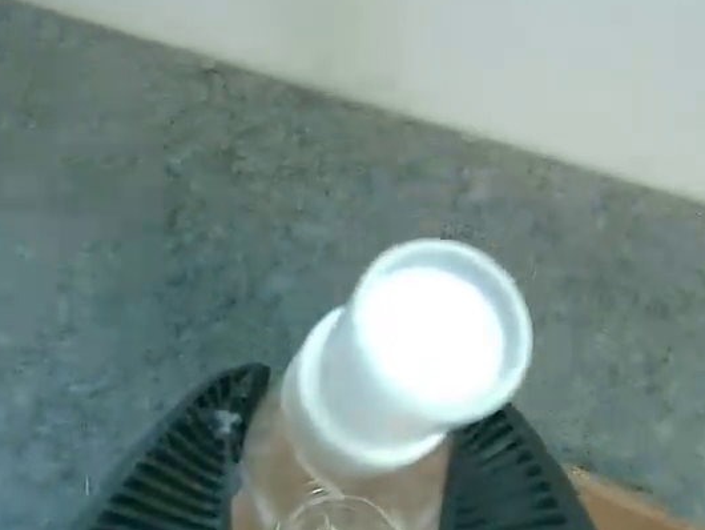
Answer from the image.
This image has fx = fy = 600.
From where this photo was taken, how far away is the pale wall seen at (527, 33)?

24.8 cm.

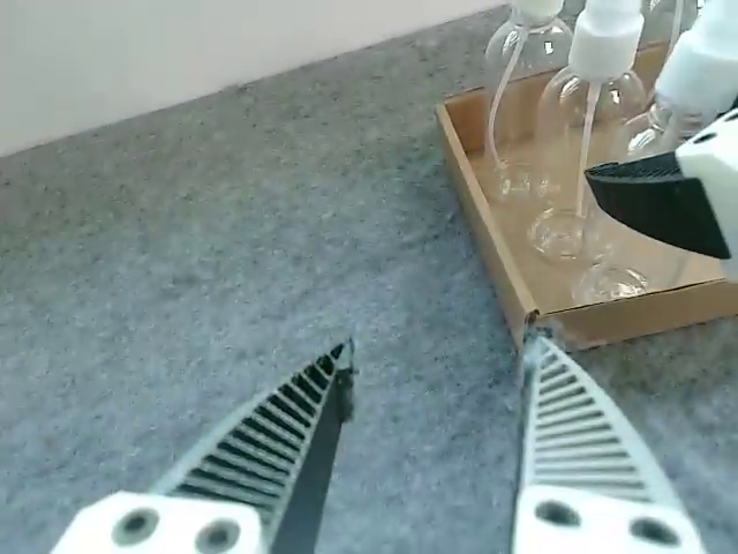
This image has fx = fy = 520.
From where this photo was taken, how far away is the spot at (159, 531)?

7.3 cm.

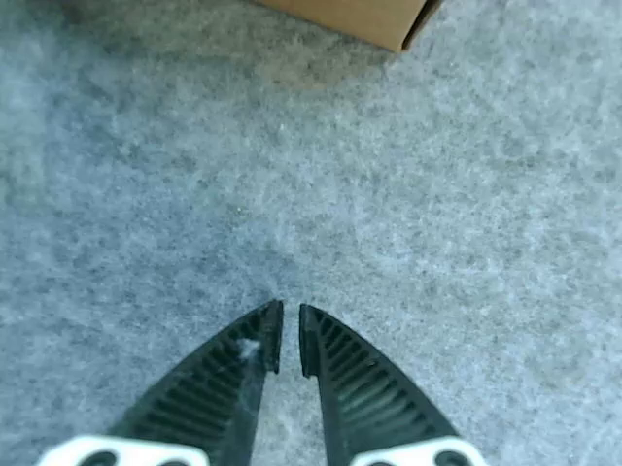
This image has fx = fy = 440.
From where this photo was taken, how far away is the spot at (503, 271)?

14.2 cm.

